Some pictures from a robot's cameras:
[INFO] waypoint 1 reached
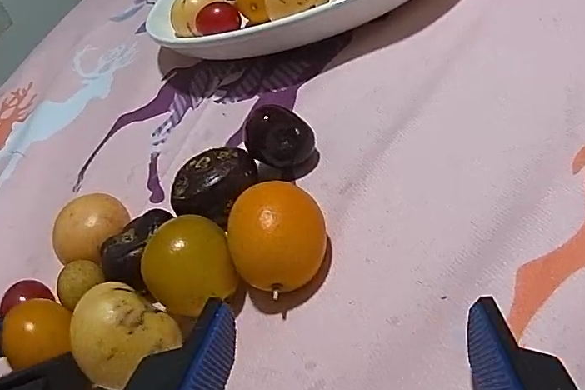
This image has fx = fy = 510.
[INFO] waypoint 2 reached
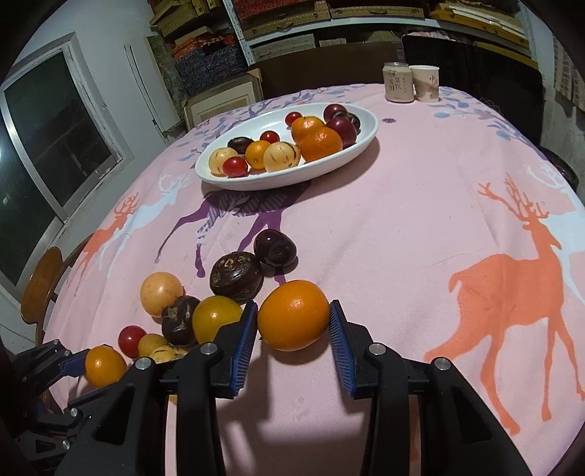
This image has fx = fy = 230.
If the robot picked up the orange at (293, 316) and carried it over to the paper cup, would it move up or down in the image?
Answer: up
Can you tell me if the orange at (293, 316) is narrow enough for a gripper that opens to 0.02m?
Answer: no
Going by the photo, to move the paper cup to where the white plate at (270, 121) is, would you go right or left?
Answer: left
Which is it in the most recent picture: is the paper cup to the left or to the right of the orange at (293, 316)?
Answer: right
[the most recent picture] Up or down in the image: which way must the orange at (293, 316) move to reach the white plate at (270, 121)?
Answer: up
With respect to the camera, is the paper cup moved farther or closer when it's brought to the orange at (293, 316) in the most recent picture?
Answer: closer
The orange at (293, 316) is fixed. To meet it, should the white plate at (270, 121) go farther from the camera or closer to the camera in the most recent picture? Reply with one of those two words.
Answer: closer
